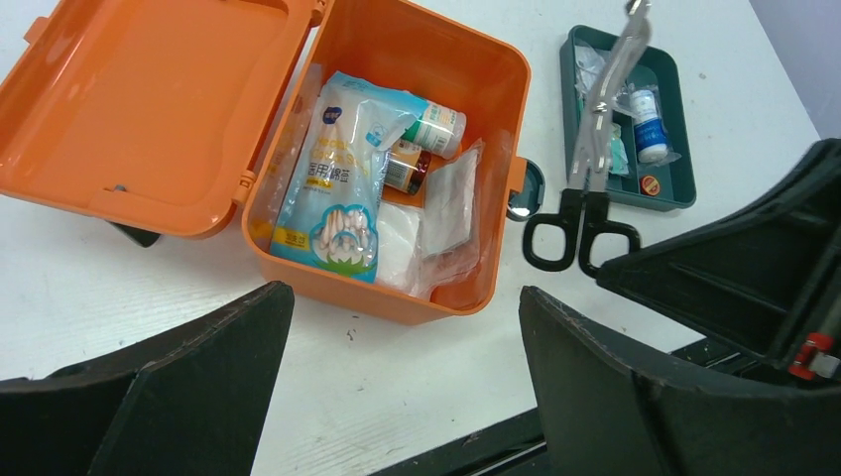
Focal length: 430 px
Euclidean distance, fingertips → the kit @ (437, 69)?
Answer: The gap is 28.1cm.
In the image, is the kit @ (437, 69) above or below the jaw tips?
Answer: The kit @ (437, 69) appears above the jaw tips in the image.
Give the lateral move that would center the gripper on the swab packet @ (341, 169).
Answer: My estimate is 5.7cm to the left.
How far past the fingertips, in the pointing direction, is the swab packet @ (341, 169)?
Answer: Roughly 17.8cm ahead of the tips.
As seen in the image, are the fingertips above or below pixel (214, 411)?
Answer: In the image, the fingertips are above pixel (214, 411).
